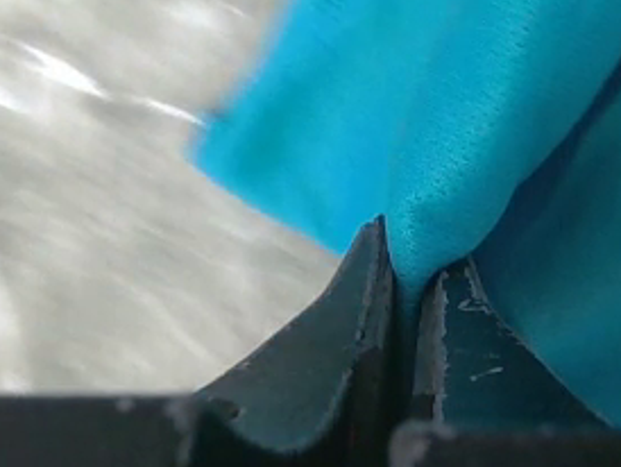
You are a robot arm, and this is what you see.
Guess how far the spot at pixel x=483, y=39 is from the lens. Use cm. 13.4 centimeters
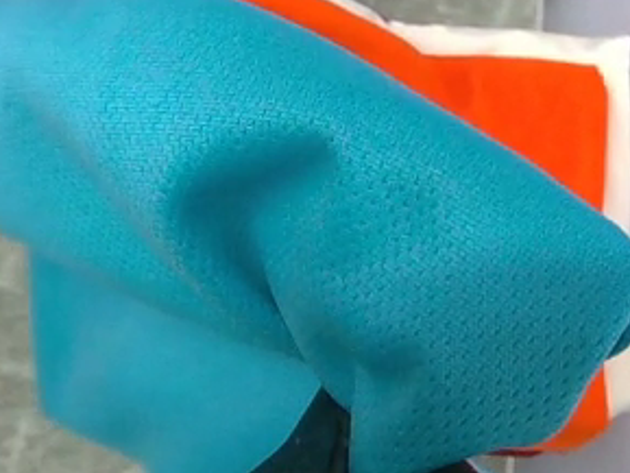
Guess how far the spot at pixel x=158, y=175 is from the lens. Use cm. 11.4 centimeters
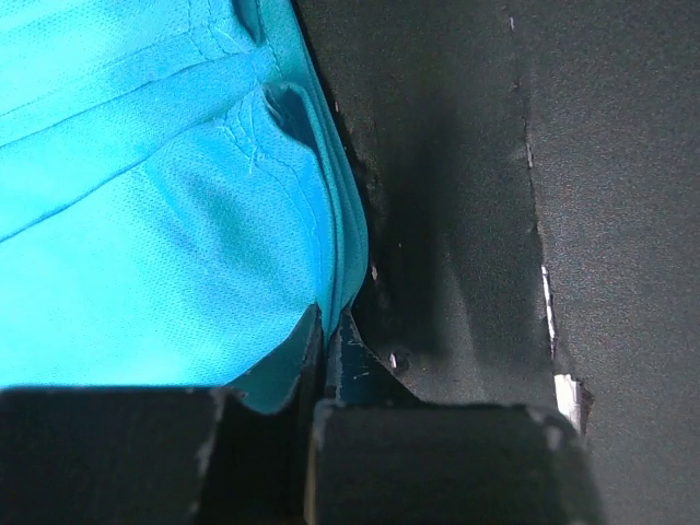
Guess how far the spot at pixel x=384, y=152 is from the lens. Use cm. 12.9 centimeters
